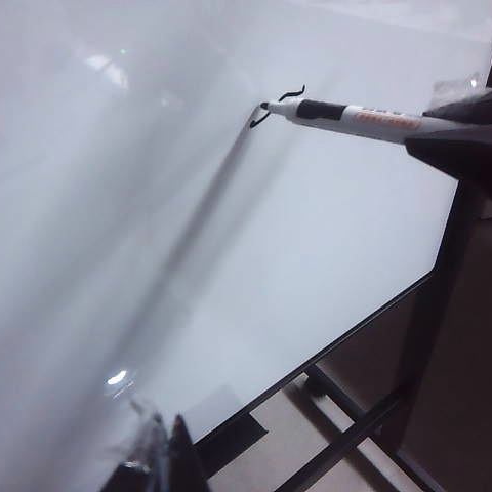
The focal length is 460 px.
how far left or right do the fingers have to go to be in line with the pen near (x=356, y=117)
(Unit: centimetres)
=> It comes to 8.3 centimetres to the right.
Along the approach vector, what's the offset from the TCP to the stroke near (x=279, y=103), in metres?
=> About 0.222 metres, forward only.
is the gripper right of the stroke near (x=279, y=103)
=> No
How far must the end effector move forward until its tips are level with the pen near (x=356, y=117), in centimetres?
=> 18.1 centimetres forward.
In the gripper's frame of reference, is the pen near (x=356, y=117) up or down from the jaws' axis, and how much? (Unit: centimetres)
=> Go 2.1 centimetres up.
